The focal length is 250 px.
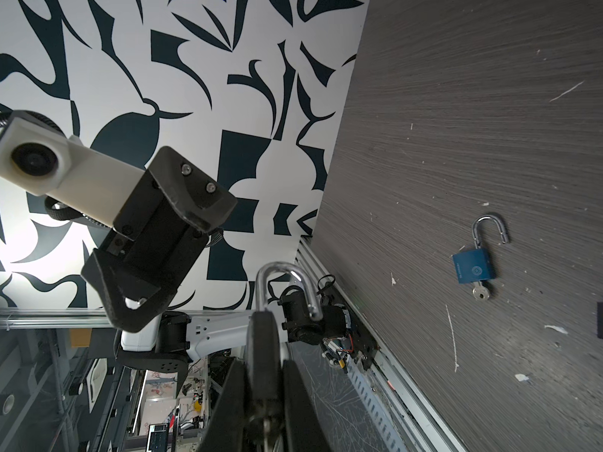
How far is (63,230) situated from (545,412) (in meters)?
0.903

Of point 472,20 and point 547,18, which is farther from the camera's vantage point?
point 472,20

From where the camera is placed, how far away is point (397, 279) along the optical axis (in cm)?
45.9

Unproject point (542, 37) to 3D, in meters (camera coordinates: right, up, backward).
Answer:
(0.248, 0.185, -0.314)

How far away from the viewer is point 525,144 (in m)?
0.318

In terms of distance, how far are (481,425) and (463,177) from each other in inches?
11.04

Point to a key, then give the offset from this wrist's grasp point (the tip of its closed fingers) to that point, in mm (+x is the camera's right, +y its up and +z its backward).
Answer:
(479, 294), offset (224, -25, -246)

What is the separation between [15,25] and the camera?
422mm

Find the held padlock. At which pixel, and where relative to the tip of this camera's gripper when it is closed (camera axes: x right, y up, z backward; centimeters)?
(262, 340), offset (0.2, 1.6, 1.1)

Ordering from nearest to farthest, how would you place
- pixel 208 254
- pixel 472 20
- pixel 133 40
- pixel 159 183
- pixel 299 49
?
pixel 159 183, pixel 472 20, pixel 133 40, pixel 299 49, pixel 208 254

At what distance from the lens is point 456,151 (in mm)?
386

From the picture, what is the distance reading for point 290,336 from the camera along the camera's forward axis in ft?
1.638

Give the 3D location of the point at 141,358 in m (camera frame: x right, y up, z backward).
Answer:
(-0.279, -0.215, -0.399)

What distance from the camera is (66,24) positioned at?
0.452 meters

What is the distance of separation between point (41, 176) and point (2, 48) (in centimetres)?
60.8

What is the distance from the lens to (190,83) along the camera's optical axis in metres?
0.573

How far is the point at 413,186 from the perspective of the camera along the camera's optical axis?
1.463 ft

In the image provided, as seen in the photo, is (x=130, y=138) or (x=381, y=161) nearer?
(x=381, y=161)

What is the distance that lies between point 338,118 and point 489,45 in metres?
0.412
